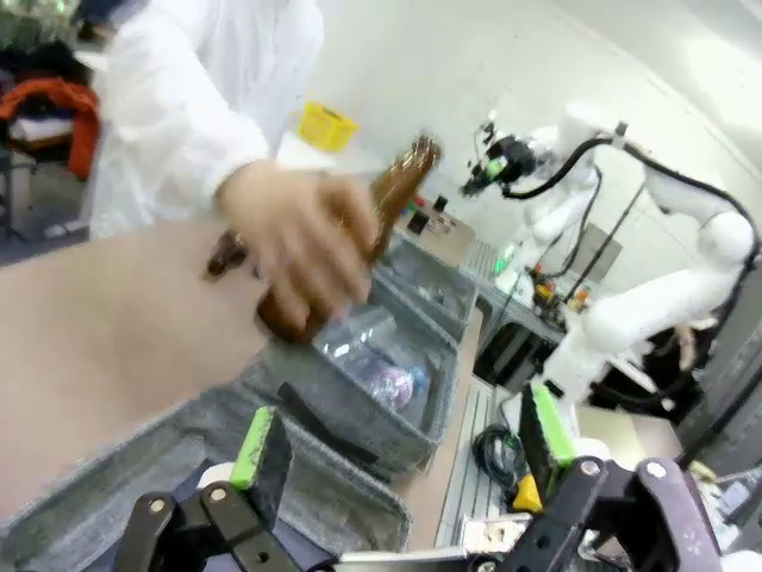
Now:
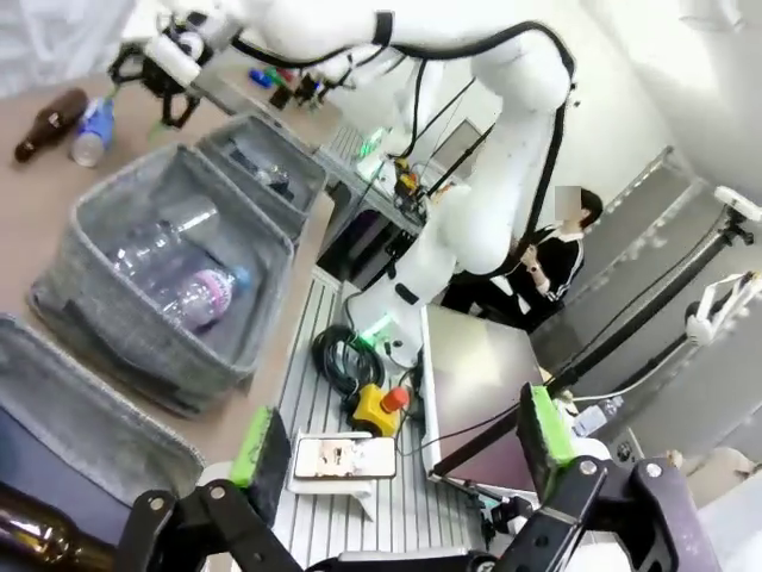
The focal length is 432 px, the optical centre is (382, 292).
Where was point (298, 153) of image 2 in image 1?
[448, 270]
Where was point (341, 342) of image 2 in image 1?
[498, 441]
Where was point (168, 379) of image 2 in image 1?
[370, 451]
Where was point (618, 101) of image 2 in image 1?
[726, 178]
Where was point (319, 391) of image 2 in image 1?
[481, 485]
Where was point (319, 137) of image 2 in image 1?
[457, 257]
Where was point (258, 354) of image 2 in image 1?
[444, 431]
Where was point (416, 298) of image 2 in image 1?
[562, 392]
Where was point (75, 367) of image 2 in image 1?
[298, 432]
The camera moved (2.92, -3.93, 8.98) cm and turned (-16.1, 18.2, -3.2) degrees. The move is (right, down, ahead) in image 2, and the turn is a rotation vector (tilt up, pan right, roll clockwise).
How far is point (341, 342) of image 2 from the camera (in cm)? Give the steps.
In image 1: (498, 441)
Lens distortion: too large to triangulate
Depth: about 87.7 cm
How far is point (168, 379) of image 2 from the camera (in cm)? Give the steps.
In image 1: (370, 451)
Lens distortion: too large to triangulate
Depth: about 34.5 cm
